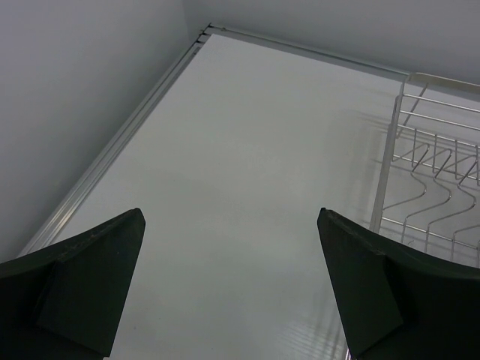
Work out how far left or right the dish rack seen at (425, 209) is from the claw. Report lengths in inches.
right by 10.6 in
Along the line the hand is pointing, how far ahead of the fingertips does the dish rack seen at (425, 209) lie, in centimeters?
15.3 cm
